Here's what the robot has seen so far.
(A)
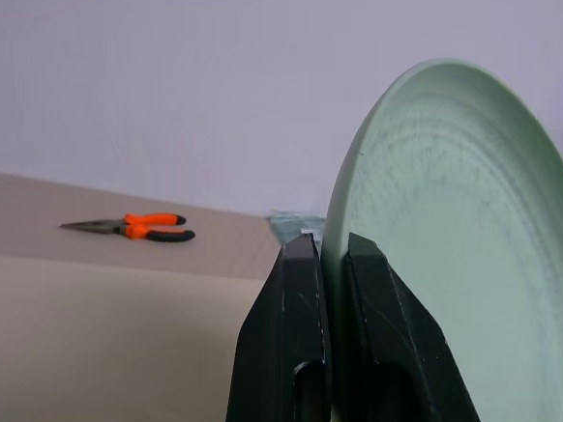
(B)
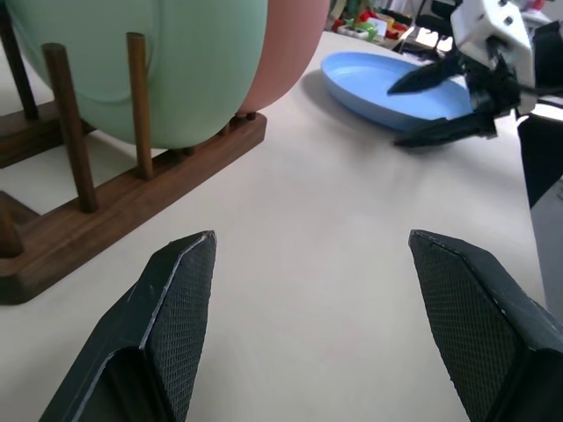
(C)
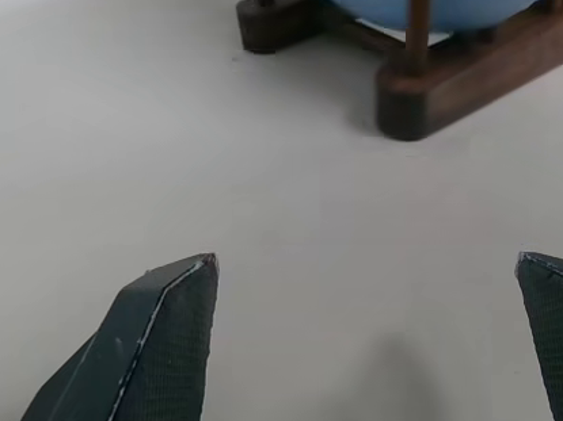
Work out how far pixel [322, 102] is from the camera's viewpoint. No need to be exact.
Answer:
21 cm
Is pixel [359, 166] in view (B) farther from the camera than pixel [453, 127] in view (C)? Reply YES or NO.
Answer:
YES
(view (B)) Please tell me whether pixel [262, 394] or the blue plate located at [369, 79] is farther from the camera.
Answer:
the blue plate located at [369, 79]
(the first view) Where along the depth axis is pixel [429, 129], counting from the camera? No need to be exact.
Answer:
15 cm
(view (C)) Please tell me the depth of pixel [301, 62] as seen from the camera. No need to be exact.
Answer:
23 cm
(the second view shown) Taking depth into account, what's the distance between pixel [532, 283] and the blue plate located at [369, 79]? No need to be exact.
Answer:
33 cm
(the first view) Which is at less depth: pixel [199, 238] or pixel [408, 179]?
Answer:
pixel [408, 179]
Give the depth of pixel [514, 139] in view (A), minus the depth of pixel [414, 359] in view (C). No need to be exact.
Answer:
6 cm
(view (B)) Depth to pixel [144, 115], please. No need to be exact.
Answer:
17 cm
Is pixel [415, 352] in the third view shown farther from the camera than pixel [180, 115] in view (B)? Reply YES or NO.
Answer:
NO
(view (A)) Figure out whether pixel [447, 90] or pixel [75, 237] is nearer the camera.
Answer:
pixel [447, 90]
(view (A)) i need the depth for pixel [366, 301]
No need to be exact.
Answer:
7 cm
